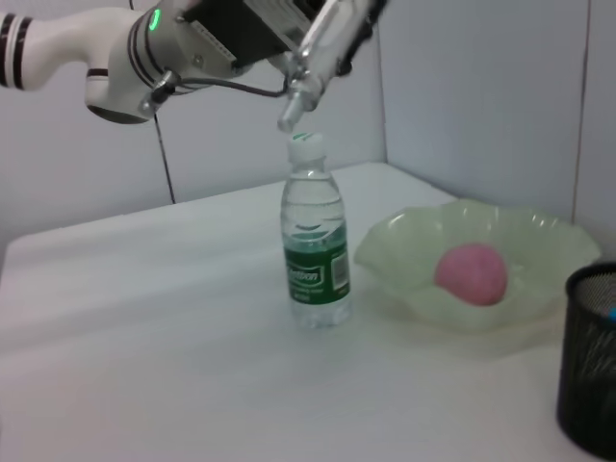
### From the viewpoint of this shot, is the point at [526, 113] under 45 centimeters away?
No.

### From the viewpoint of this shot, is the point at [474, 59] under 100 centimeters away?
Yes.

### From the viewpoint of this shot, is the point at [423, 323] under 77 centimeters away?
Yes.

### From the viewpoint of this shot, is the point at [196, 368] under 100 centimeters away?
Yes.

### From the viewpoint of this shot, is the point at [179, 101] under 41 centimeters away?
No.

### From the viewpoint of this shot, is the point at [204, 437] under 17 centimeters away?
No.

